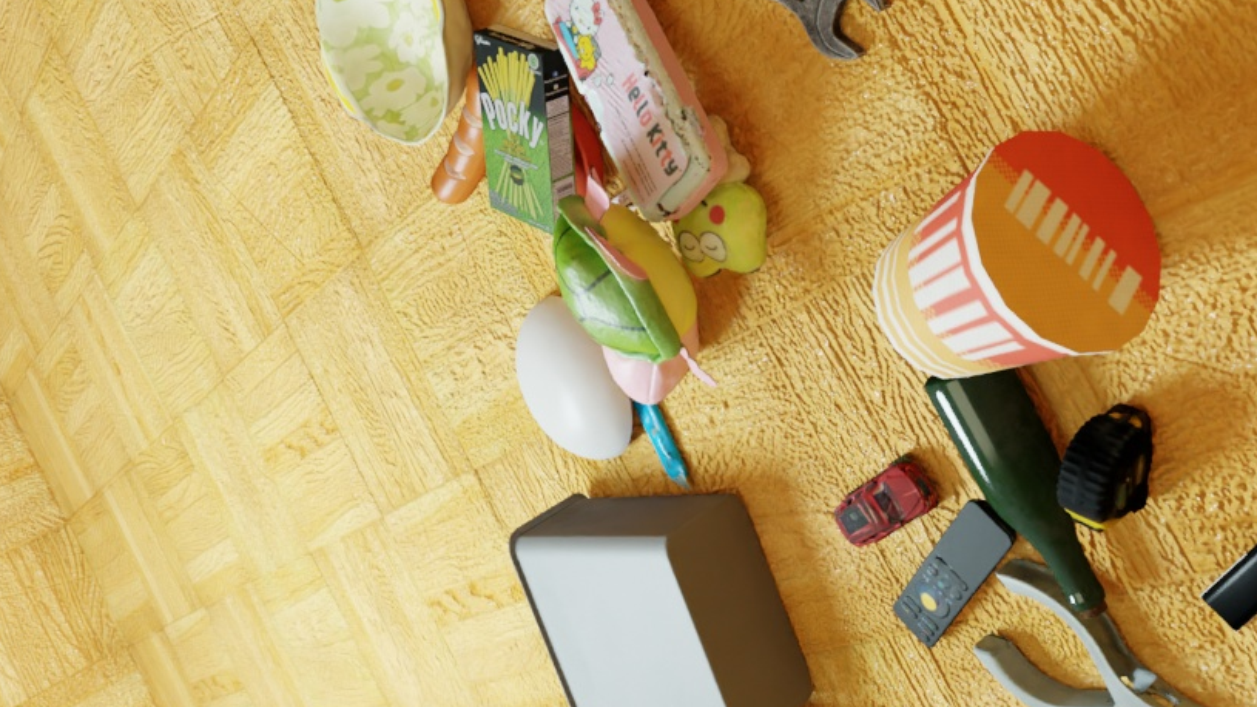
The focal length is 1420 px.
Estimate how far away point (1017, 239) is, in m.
0.738
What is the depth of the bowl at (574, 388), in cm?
120.5
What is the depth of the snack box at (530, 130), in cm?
108.5
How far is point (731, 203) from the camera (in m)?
0.978
